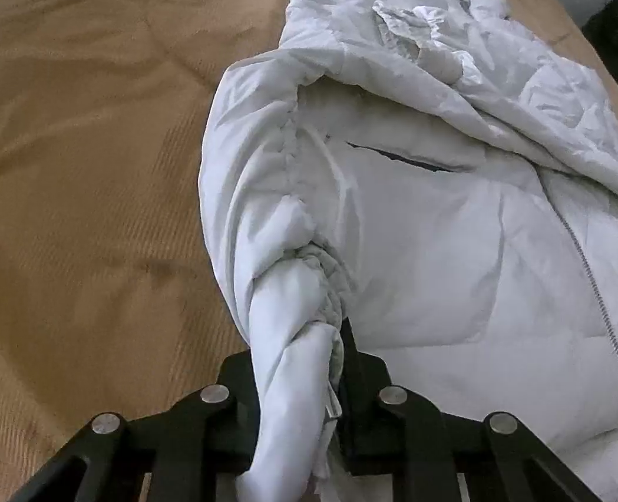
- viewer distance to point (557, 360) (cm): 17.4
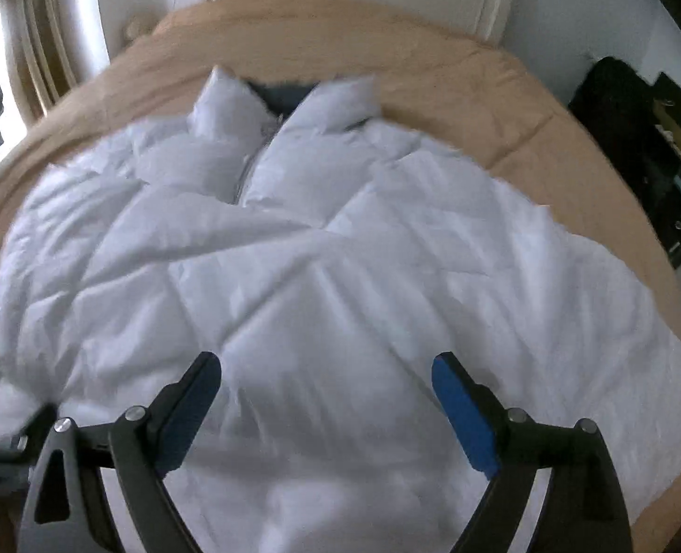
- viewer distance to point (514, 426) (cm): 6.2
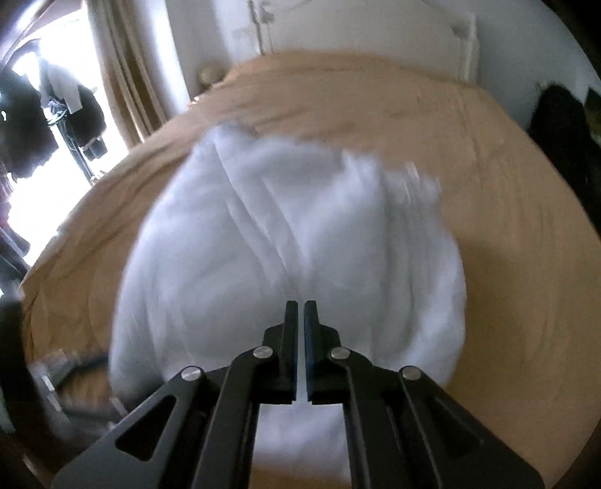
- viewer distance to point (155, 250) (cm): 16.3
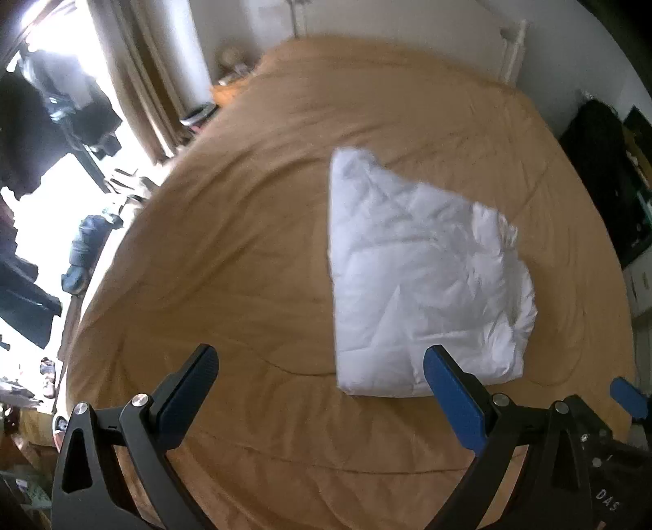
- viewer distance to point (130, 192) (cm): 114.0
